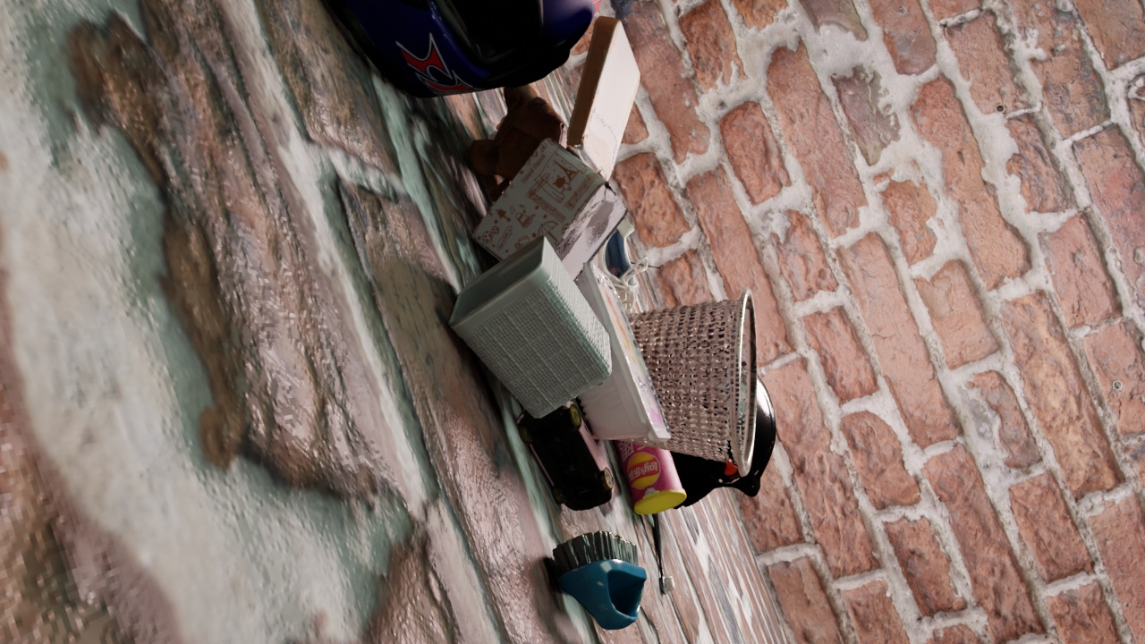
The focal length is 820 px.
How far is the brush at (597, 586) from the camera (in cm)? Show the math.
Edge pixels: (547, 571), (646, 572)
True size across the line of sight ≈ 8.2 cm
Size in pixels = √((646 - 547)² + (572 - 571)²) = 99 px
Distance = focal length · true size / size in pixels = 820 · 8.2 / 99 = 67.9 cm
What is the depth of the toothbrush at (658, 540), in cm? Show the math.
Edge pixels: (657, 513), (668, 594)
True size across the line of sight ≈ 11.1 cm
Size in pixels = √((668 - 657)² + (594 - 513)²) = 82 px
Distance = focal length · true size / size in pixels = 820 · 11.1 / 82 = 111.0 cm
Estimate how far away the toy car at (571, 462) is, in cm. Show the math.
Edge pixels: (525, 410), (580, 510)
True size across the line of sight ≈ 10.1 cm
Size in pixels = √((580 - 525)² + (510 - 410)²) = 114 px
Distance = focal length · true size / size in pixels = 820 · 10.1 / 114 = 72.6 cm
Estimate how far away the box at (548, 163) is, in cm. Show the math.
Edge pixels: (621, 23), (484, 248)
True size across the line of sight ≈ 27.7 cm
Size in pixels = √((621 - 484)² + (248 - 23)²) = 263 px
Distance = focal length · true size / size in pixels = 820 · 27.7 / 263 = 86.4 cm
